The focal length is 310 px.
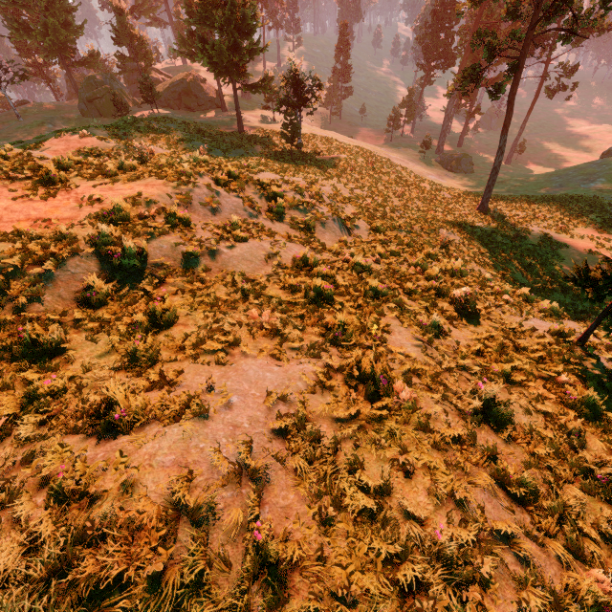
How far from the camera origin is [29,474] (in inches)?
111

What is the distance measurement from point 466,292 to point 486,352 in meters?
2.00

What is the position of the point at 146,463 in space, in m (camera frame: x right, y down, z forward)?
(-1.40, 1.38, 2.69)

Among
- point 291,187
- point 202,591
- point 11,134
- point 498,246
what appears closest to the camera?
point 202,591

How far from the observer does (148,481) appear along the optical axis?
2.57 m

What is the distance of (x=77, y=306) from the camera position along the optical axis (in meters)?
5.40

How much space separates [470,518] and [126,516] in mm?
2997

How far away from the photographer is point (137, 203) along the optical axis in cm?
787

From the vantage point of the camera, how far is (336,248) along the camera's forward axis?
1006 cm

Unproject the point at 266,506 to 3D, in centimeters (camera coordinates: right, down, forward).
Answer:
(-36, 180, 274)

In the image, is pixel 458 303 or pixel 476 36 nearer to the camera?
pixel 458 303

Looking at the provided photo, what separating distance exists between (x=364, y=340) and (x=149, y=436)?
3565 millimetres

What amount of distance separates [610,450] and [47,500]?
22.6 ft

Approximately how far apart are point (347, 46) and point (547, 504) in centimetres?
7721

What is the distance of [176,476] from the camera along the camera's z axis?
265 cm

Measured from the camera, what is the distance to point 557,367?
18.9 feet

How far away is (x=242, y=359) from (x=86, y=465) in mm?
2313

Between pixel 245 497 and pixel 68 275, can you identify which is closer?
pixel 245 497

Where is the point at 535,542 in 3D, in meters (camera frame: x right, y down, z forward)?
(2.29, 2.36, 3.05)

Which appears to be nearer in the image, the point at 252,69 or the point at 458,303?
the point at 458,303

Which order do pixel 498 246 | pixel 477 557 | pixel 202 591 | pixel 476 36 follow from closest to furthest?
pixel 202 591, pixel 477 557, pixel 498 246, pixel 476 36

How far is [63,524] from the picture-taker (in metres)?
2.19

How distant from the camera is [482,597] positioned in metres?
2.36
